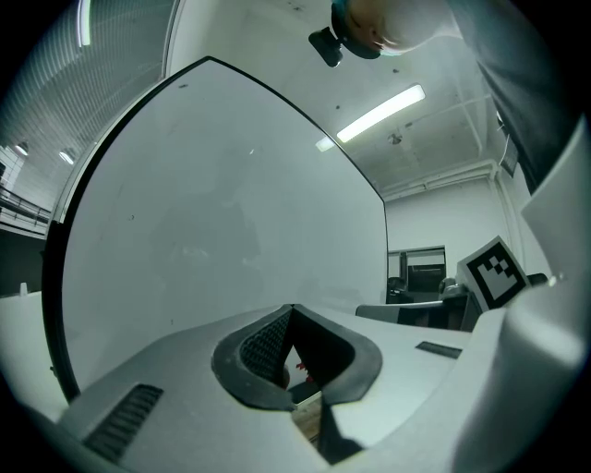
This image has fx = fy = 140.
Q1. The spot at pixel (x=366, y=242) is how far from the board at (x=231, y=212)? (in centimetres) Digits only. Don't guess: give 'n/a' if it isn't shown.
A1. 52.2

